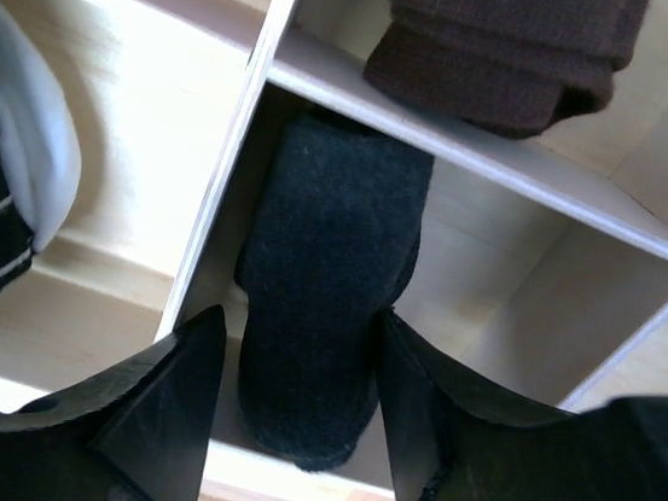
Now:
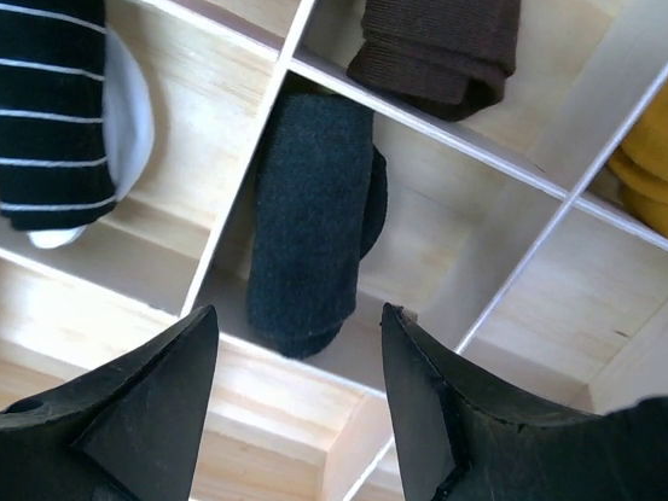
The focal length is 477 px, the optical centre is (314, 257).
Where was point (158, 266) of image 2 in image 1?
[104, 331]
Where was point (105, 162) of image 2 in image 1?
[9, 204]
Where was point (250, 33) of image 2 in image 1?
[204, 12]
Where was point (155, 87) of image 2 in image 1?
[75, 88]
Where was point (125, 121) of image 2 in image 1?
[35, 141]
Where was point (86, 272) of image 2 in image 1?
out of view
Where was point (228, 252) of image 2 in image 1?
[201, 303]
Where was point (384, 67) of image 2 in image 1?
[431, 71]
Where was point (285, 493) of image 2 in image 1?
out of view
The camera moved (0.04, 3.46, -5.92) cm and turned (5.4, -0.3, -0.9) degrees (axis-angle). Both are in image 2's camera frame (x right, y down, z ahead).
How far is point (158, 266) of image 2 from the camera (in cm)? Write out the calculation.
Same point in image 1: (104, 331)
Lens distortion: small
Corrected for the turn = (104, 331) rotated by (-5.4, 0.3, 0.9) degrees = (102, 374)
Shift in y = 374 - 266 = 108 px
Pixels from centre = 374 - 257 = 117 px
Depth = (focal length · move down - pixels from centre · move ahead) / shift = (477 · 3.46 - 117 · (-5.92)) / 108 = (1650.42 - (-692.64)) / 108 = 2343.06 / 108 = 21.7 cm
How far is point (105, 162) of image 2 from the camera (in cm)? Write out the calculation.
Same point in image 1: (9, 204)
Lens distortion: small
Corrected for the turn = (9, 204) rotated by (-5.4, 0.3, 0.9) degrees = (15, 245)
Shift in x = 15 - 105 = -90 px
Pixels from centre = 15 - 314 = -299 px
Depth = (focal length · move right - pixels from centre · move ahead) / shift = (477 · 0.04 - (-299) · (-5.92)) / (-90) = (19.08 - 1770.08) / (-90) = -1751 / (-90) = 19.5 cm
